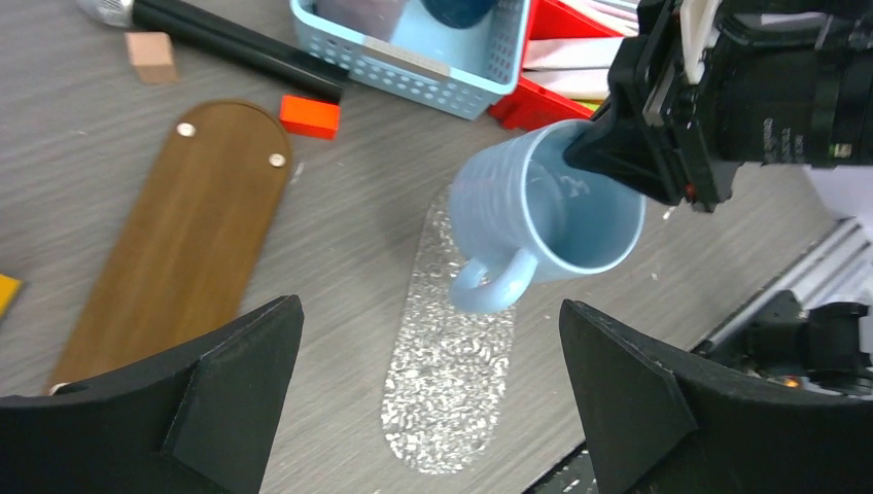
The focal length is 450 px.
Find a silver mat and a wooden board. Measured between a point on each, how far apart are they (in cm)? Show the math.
Silver mat: at (443, 412), depth ≈ 42.0 cm
Wooden board: at (175, 247), depth ≈ 35.2 cm
Difference in the image plane ≈ 26.5 cm
Depth difference = 42.0 - 35.2 = 6.8 cm
Straight-line distance = √(difference in the image plane² + depth difference²) = √(26.5² + 6.8²) = 27.4 cm
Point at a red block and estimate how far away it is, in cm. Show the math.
Location: (309, 115)
Edges: (279, 111), (338, 123)
Size in the image = √((338 - 279)² + (123 - 111)²) = 60 px
Actual size ≈ 5.4 cm
Depth = focal length · actual size / size in the image = 450 · 5.4 / 60 = 40.5 cm
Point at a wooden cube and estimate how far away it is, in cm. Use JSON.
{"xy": [151, 54], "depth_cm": 37.1}
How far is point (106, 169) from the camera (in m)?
0.370
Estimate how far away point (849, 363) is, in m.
0.426
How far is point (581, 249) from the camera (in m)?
0.300
